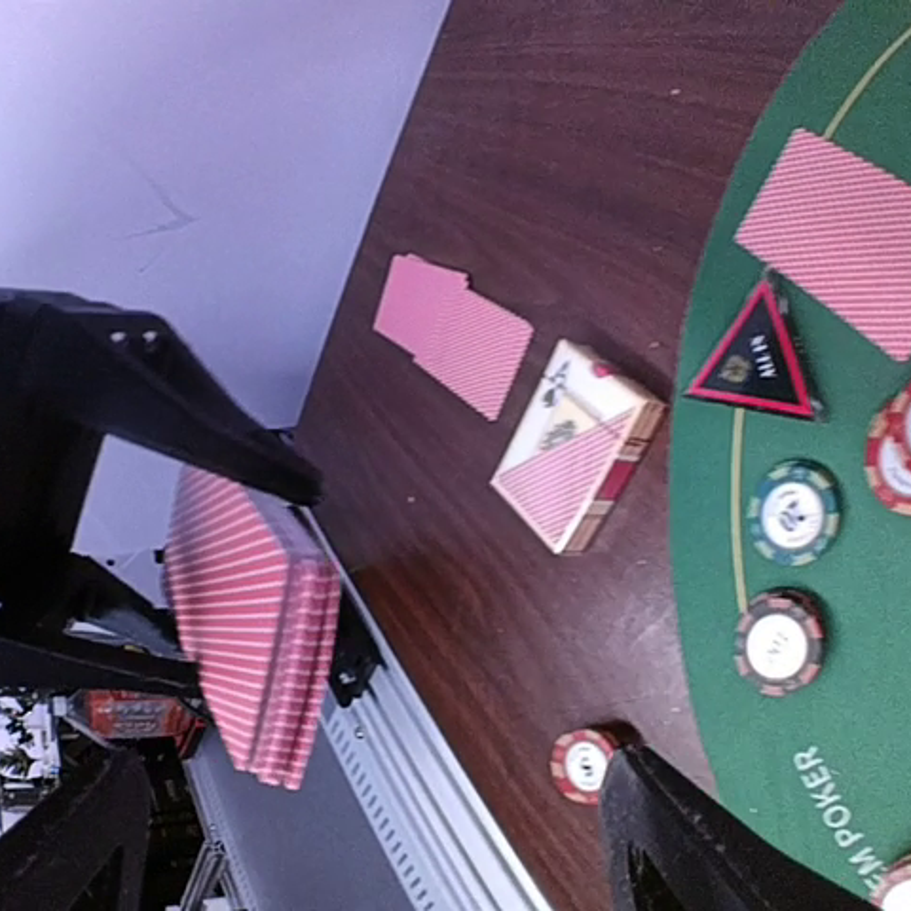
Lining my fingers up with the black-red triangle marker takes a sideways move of 15.9 centimeters to the right.
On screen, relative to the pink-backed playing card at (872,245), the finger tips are lower.
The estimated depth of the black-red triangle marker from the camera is 23.2 centimeters.
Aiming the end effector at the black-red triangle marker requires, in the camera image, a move up.
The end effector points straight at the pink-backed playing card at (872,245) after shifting 19.9 centimeters to the right and 8.5 centimeters up.
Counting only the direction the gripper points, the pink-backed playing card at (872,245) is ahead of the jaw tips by 14.6 centimeters.
